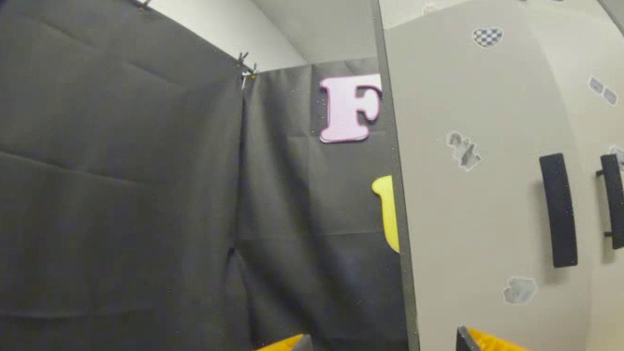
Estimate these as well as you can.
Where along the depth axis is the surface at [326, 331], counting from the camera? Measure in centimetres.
It's about 90.9 centimetres away.
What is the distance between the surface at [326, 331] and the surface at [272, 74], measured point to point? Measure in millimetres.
It's about 1271 millimetres.
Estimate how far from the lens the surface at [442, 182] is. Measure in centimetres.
It's 42.2 centimetres away.
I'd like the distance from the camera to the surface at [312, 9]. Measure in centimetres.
Roughly 251.2 centimetres from the viewpoint.
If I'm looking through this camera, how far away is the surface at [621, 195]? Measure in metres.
Its depth is about 0.235 metres.
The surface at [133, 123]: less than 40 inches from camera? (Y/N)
Y.
